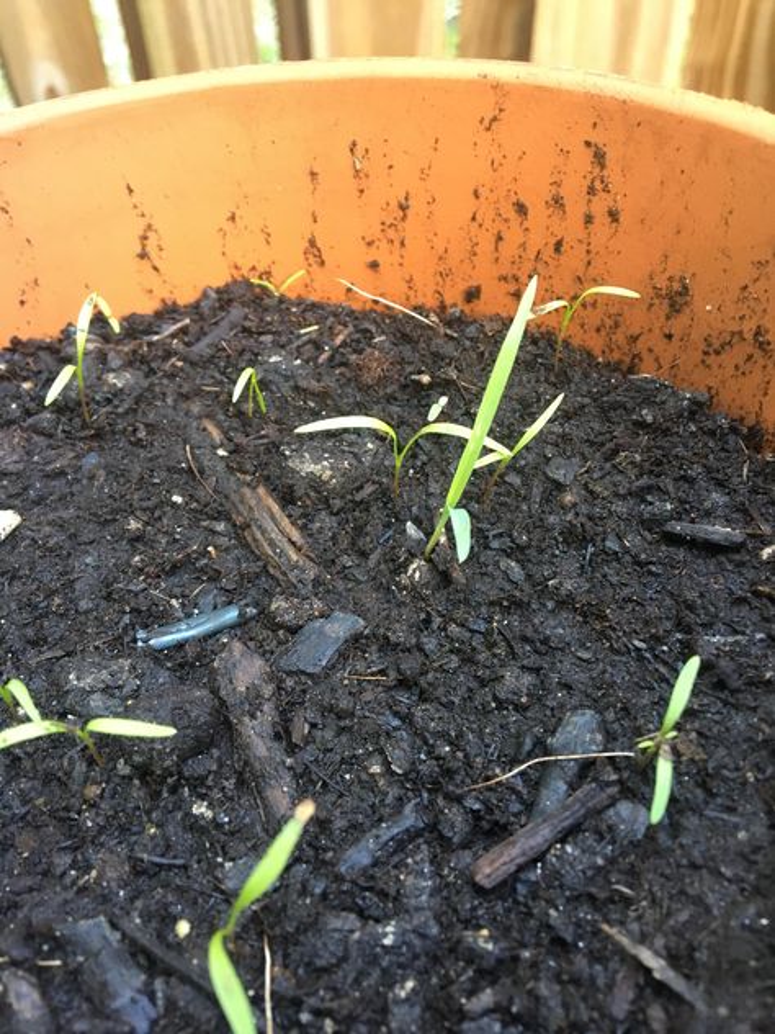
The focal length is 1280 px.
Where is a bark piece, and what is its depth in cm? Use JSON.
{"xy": [257, 727], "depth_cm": 24.3}
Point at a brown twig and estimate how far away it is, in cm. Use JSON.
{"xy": [255, 514], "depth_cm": 27.8}
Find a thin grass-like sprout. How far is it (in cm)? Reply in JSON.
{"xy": [488, 411], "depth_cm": 24.2}
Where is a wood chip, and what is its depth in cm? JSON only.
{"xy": [656, 967], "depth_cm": 21.1}
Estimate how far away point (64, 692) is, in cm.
25.0
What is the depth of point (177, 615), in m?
0.263
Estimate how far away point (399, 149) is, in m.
0.305
